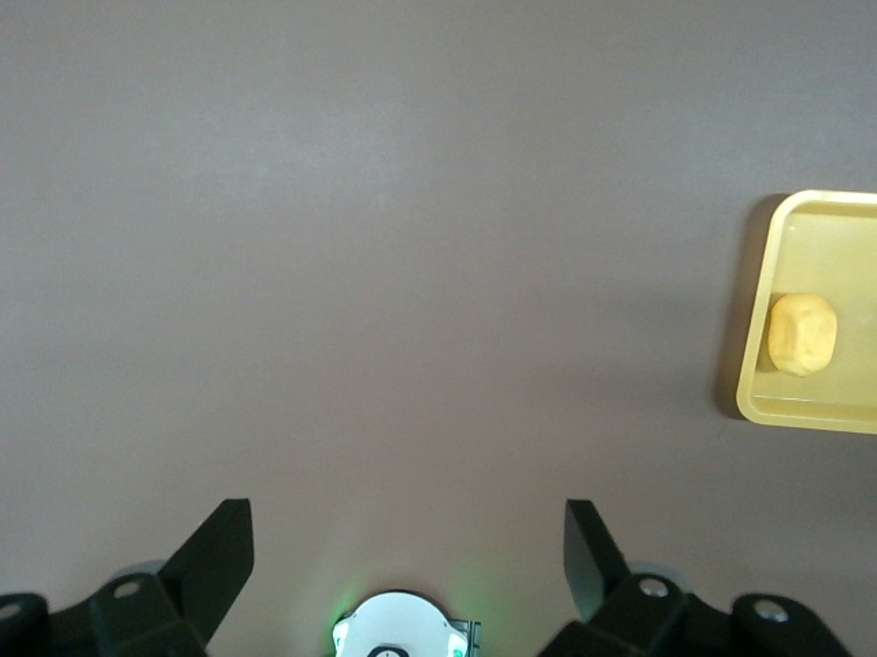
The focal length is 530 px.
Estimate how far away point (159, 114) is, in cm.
60.1
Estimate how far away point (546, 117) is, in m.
0.57
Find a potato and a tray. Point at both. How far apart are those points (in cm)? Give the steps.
Potato: at (802, 334), depth ≈ 56.0 cm
Tray: at (821, 233), depth ≈ 58.1 cm
Difference across the image ≈ 11.8 cm
Depth difference = 58.1 − 56.0 = 2.1 cm
Total distance = √(difference across the image² + depth difference²) = √(11.8² + 2.1²) = 12.0 cm
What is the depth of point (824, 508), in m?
0.64
